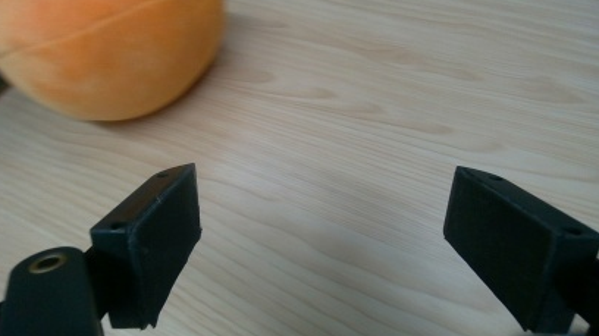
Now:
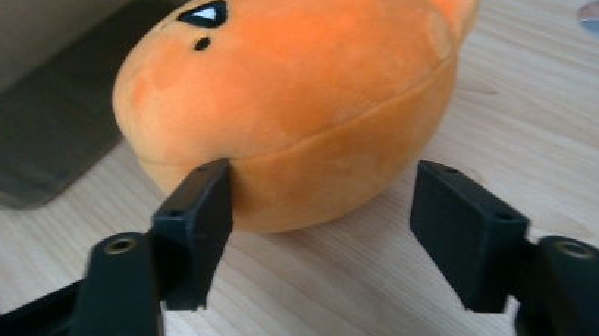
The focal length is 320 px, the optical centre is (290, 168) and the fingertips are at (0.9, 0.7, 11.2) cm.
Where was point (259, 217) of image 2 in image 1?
[83, 84]
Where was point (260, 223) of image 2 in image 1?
[90, 80]
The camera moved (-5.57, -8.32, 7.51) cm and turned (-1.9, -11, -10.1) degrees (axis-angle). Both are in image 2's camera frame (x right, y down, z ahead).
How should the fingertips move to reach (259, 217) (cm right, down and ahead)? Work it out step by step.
Same point in image 1: (83, 84)
Lens distortion: small
Without the rotation = (83, 84) rotated by (1.9, 11, 10.1) degrees = (176, 54)
Shift in y = 54 − 217 = -163 px
Pixels from centre = 54 − 168 = -114 px
Depth = (focal length × move down − pixels from centre × move ahead) / shift = (320 × (-8.32) − (-114) × 7.51) / (-163) = (-2662.4 − (-856.14)) / (-163) = -1806.26 / (-163) = 11.1 cm
Right of the camera = (x − centre x) × depth / focal length = (259 − 290) × 11.1 / 320 = -1.1 cm
Down from the camera = (y − centre y) × depth / focal length = (217 − 168) × 11.1 / 320 = 1.7 cm
Offset = (right, down, depth) − fingertips = (-1.1, 1.7, 11.1) − (0.9, 0.7, 11.2) = (-2.0, 1.0, -0.1) cm
Between the fingers? yes
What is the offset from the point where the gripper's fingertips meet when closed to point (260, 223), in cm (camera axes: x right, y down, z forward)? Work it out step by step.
Same point in image 1: (90, 80)
Lens distortion: small
Without the rotation = (90, 80) rotated by (1.9, 11, 10.1) degrees = (183, 51)
Shift in y = 51 − 223 = -172 px
Pixels from centre = 51 − 168 = -117 px
Depth = (focal length × move down − pixels from centre × move ahead) / shift = (320 × (-8.32) − (-117) × 7.51) / (-172) = (-2662.4 − (-878.67)) / (-172) = -1783.73 / (-172) = 10.4 cm
Right of the camera = (x − centre x) × depth / focal length = (260 − 290) × 10.4 / 320 = -1.0 cm
Down from the camera = (y − centre y) × depth / focal length = (223 − 168) × 10.4 / 320 = 1.8 cm
Offset = (right, down, depth) − fingertips = (-1.0, 1.8, 10.4) − (0.9, 0.7, 11.2) = (-1.9, 1.1, -0.8) cm
Between the fingers? yes
